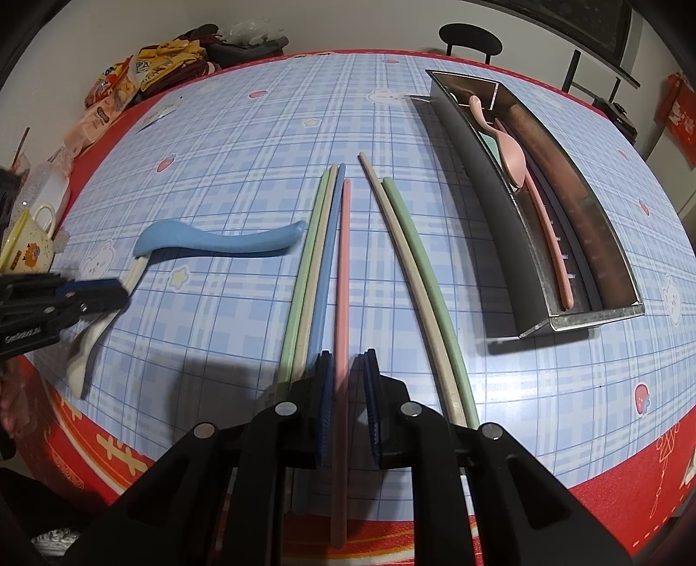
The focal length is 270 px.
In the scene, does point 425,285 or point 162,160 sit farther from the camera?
point 162,160

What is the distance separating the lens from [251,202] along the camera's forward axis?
185 millimetres

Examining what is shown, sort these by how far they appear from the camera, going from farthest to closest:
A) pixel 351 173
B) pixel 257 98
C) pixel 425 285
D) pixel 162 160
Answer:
pixel 257 98 > pixel 162 160 > pixel 351 173 > pixel 425 285

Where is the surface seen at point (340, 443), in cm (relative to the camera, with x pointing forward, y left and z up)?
(11.3, 0.3, -7.3)

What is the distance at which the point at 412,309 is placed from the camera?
0.14 meters

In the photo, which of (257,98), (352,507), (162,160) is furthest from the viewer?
(257,98)

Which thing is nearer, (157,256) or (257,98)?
(157,256)

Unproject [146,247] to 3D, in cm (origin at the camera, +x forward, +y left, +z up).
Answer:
(15.6, 14.8, 3.1)

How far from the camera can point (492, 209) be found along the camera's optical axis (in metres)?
0.15

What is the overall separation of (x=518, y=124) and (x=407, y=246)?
209 mm

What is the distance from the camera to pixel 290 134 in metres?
0.22

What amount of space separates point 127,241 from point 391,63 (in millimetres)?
445

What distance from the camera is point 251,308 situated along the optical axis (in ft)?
0.49

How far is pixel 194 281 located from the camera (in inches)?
6.25

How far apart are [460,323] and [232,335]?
0.13 meters

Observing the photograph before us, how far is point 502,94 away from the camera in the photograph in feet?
0.67

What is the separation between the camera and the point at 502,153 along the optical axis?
16.3 cm

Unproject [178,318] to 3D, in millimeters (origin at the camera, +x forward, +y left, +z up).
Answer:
(148, 109, -18)

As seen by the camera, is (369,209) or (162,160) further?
(162,160)

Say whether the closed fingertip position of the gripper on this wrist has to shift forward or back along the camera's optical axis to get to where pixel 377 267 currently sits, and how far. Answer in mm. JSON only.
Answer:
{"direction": "forward", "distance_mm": 24}

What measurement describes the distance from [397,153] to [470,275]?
0.12 m

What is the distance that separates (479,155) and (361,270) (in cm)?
11.6

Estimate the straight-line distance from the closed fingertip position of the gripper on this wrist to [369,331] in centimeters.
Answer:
2.1

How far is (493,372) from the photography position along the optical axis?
0.402 feet

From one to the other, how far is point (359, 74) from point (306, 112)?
0.14 metres

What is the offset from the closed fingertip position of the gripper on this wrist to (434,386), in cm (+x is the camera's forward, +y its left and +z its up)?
(-0.6, -4.3, -1.2)

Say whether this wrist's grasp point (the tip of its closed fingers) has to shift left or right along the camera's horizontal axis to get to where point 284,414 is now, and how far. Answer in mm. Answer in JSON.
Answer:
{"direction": "left", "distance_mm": 20}
